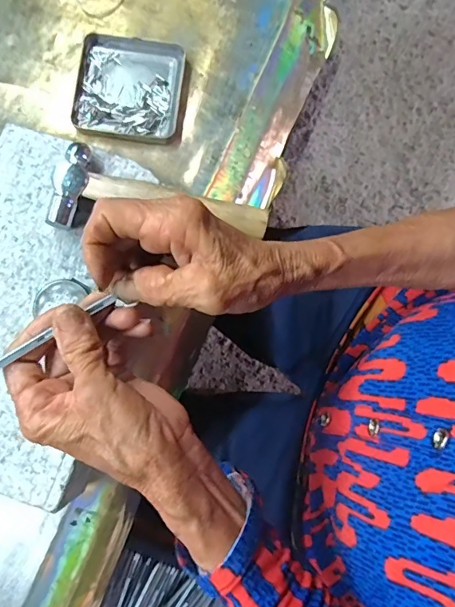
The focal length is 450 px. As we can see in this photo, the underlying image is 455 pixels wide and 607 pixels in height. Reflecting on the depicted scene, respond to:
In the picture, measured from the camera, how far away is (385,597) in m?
0.247

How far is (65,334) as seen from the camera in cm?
24.1

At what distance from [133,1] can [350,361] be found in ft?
1.345

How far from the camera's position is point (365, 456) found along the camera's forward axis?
305mm

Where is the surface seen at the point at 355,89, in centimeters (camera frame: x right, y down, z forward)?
(30.0, -50.2, 105.1)

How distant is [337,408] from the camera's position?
35.5cm

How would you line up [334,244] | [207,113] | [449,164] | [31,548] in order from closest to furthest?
[334,244] < [31,548] < [207,113] < [449,164]

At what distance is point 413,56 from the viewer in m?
1.061

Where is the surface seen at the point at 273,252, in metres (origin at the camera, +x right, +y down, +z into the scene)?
(0.026, -0.028, 0.250)

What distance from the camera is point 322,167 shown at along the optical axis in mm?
1006

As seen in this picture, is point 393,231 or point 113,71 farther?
point 113,71

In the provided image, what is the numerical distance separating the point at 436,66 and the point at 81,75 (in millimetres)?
944

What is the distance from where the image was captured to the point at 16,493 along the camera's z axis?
29.3 cm

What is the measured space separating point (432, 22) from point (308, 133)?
42.7 centimetres

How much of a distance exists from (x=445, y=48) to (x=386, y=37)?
0.459 feet

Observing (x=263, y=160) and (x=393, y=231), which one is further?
(x=263, y=160)

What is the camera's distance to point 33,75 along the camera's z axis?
43.2 cm

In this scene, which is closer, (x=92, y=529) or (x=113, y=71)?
(x=92, y=529)

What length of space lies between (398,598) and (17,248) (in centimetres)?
32.1

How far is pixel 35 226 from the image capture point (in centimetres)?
32.4

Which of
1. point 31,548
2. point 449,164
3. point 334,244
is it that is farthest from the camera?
point 449,164

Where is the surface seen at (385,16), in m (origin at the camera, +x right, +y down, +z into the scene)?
(0.386, -0.699, 1.092)

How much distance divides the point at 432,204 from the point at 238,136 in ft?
2.378
